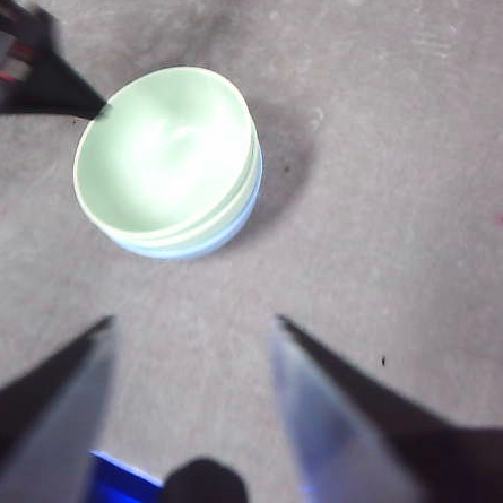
Question: What is the distance that the fingertips are from the top bowl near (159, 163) (cm)? Round it.
Answer: 30 centimeters

